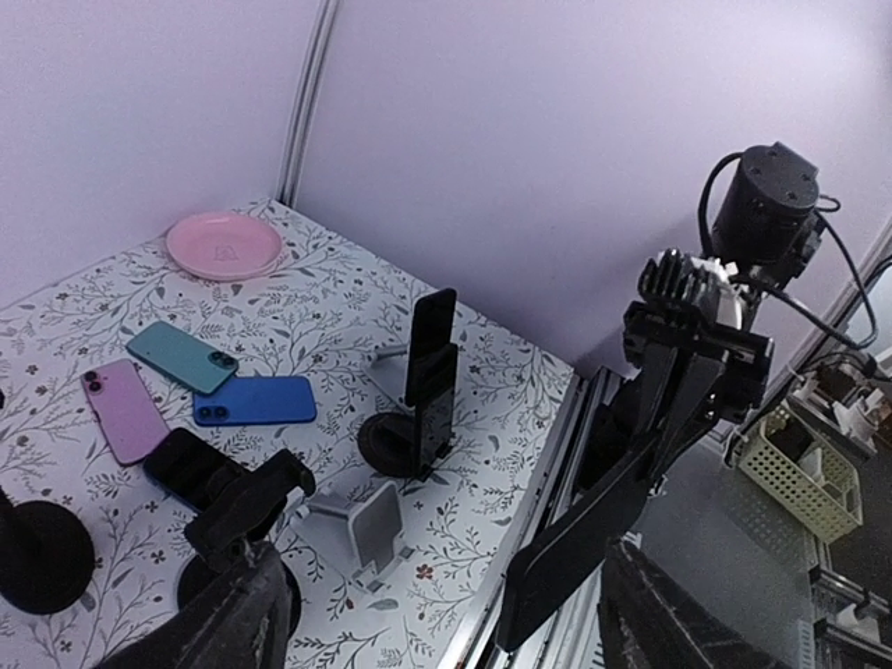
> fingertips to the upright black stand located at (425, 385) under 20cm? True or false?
False
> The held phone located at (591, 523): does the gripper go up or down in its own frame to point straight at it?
Down
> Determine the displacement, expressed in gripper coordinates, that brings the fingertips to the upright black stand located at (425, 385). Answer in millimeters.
16mm left, 158mm down, 324mm forward
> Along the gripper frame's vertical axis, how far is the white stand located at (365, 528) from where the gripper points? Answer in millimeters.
227mm down
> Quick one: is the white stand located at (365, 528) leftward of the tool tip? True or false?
True
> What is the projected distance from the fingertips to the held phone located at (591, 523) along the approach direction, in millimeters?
79mm
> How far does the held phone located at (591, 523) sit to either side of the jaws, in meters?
0.068m right
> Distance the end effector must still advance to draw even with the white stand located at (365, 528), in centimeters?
20.3cm
